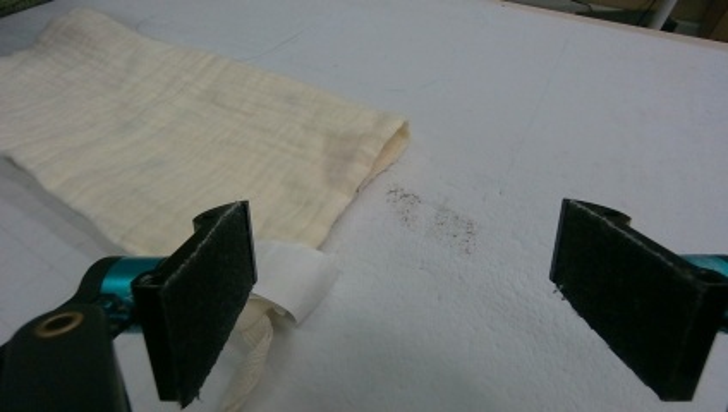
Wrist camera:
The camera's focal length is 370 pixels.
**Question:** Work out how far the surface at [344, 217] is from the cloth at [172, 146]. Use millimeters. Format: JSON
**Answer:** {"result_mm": 116}

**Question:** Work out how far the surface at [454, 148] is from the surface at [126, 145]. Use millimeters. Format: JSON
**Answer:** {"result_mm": 193}

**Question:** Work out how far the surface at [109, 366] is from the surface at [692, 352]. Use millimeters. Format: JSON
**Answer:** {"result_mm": 90}

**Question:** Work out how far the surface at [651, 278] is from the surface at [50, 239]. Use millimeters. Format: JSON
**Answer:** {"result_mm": 225}

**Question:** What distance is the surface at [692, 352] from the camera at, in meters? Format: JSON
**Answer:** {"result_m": 0.063}

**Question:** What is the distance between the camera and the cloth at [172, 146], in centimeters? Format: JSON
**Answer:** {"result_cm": 21.8}

